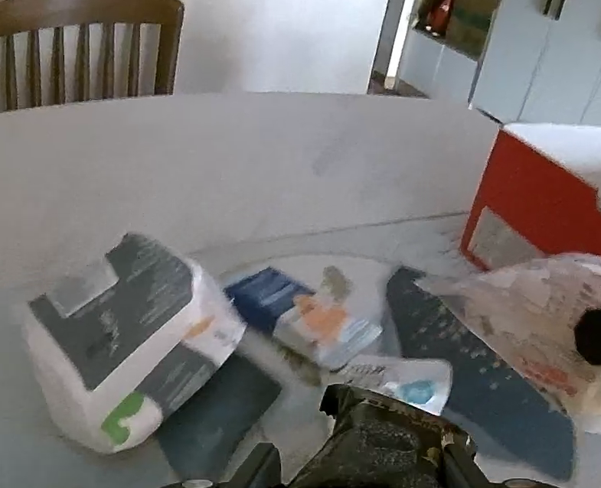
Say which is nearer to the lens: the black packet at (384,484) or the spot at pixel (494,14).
The black packet at (384,484)
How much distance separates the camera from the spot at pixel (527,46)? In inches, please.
93.8in
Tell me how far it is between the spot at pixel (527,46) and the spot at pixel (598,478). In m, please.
2.515m
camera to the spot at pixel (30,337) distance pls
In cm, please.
22.1cm
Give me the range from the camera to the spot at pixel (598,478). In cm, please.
26.7cm
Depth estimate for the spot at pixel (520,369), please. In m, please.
0.173m
